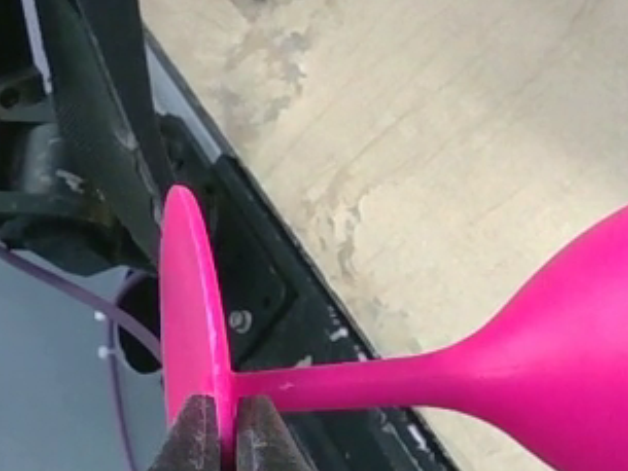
pixel column 470, row 422 camera depth (cm) = 40.2
pixel column 482, row 243 depth (from camera) (cm) = 42.3
pixel column 217, row 216 distance from lens (cm) = 55.7
pixel column 497, row 260 depth value (cm) = 41.4
